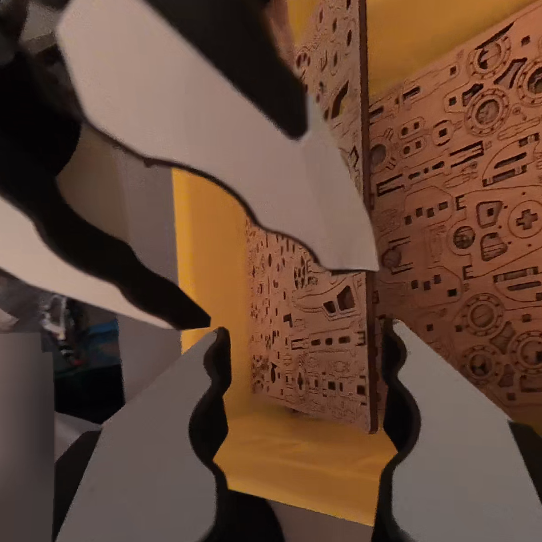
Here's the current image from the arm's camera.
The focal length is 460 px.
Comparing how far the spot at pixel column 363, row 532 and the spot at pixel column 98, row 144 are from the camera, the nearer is the spot at pixel column 98, row 144.
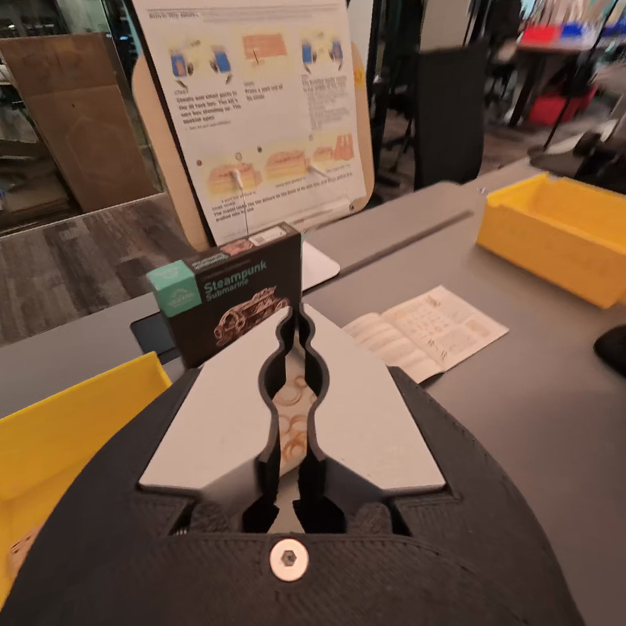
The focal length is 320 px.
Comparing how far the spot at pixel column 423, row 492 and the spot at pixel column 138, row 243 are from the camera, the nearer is the spot at pixel column 423, row 492.
